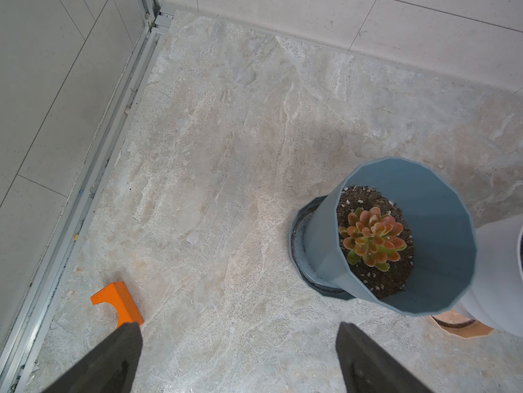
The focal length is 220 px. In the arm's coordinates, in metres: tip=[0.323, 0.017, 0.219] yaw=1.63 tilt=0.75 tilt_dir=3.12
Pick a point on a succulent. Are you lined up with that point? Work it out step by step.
Succulent: at (371, 242)
Going straight down, the gripper lands at: (228, 292)
Offset right in the image ≈ 0.148 m
Offset up in the image ≈ 0.052 m
Image right, in the arm's axes = (cos(yaw), sin(yaw)) = (cos(1.63), sin(1.63)) = (-0.059, 0.998)
Image up, in the arm's axes = (-sin(yaw), cos(yaw)) = (-0.998, -0.059)
Move = offset right × image right + offset up × image up = 0.148 × (-0.059, 0.998) + 0.052 × (-0.998, -0.059) = (-0.061, 0.145) m
New position = tip + move = (0.323, 0.017) + (-0.061, 0.145) = (0.262, 0.162) m
Length of the move = √((-0.061)² + 0.145²) = 0.157 m
Lined up (within 0.02 m)? 0.157 ≥ 0.02, so no
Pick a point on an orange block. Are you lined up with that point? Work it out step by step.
Orange block: at (114, 295)
Going straight down, the gripper lands at: (228, 292)
Offset right in the image ≈ -0.136 m
Offset up in the image ≈ 0.000 m
Image right, in the arm's axes = (cos(yaw), sin(yaw)) = (cos(1.63), sin(1.63)) = (-0.059, 0.998)
Image up, in the arm's axes = (-sin(yaw), cos(yaw)) = (-0.998, -0.059)
Move = offset right × image right + offset up × image up = -0.136 × (-0.059, 0.998) + 0.000 × (-0.998, -0.059) = (0.008, -0.136) m
New position = tip + move = (0.323, 0.017) + (0.008, -0.136) = (0.331, -0.119) m
Length of the move = √(0.008² + (-0.136)²) = 0.136 m
Lined up (within 0.02 m)? 0.136 ≥ 0.02, so no
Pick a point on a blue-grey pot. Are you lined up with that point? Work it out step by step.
Blue-grey pot: at (436, 216)
Going straight down, the gripper lands at: (228, 292)
Offset right in the image ≈ 0.221 m
Offset up in the image ≈ 0.077 m
Image right, in the arm's axes = (cos(yaw), sin(yaw)) = (cos(1.63), sin(1.63)) = (-0.059, 0.998)
Image up, in the arm's axes = (-sin(yaw), cos(yaw)) = (-0.998, -0.059)
Move = offset right × image right + offset up × image up = 0.221 × (-0.059, 0.998) + 0.077 × (-0.998, -0.059) = (-0.090, 0.216) m
New position = tip + move = (0.323, 0.017) + (-0.090, 0.216) = (0.233, 0.233) m
Length of the move = √((-0.090)² + 0.216²) = 0.234 m
Lined up (within 0.02 m)? 0.234 ≥ 0.02, so no
